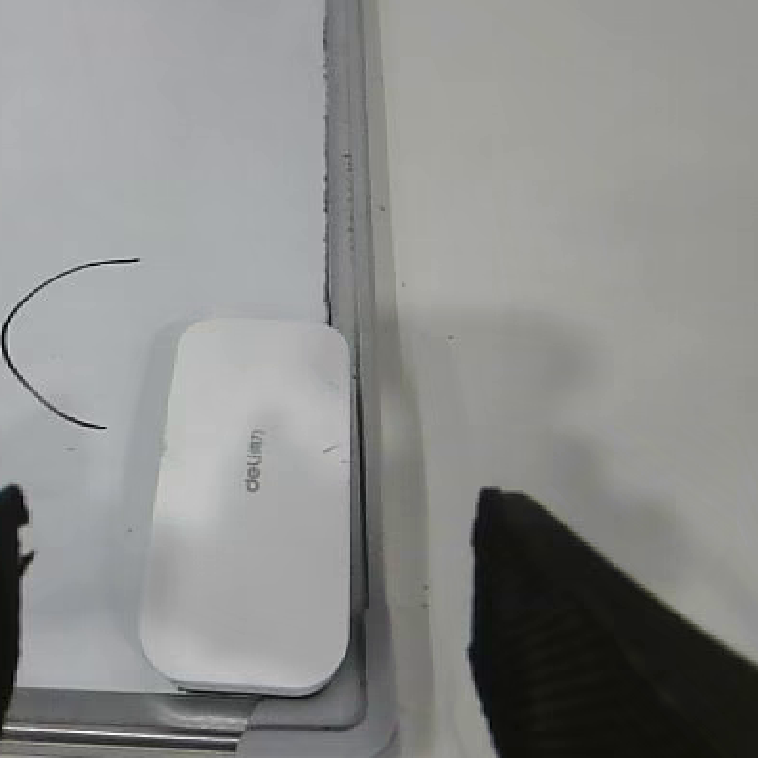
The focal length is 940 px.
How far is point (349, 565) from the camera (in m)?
0.278
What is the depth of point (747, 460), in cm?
34.5
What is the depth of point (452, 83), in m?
0.465
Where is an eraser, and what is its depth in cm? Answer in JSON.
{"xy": [247, 502], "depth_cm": 28.8}
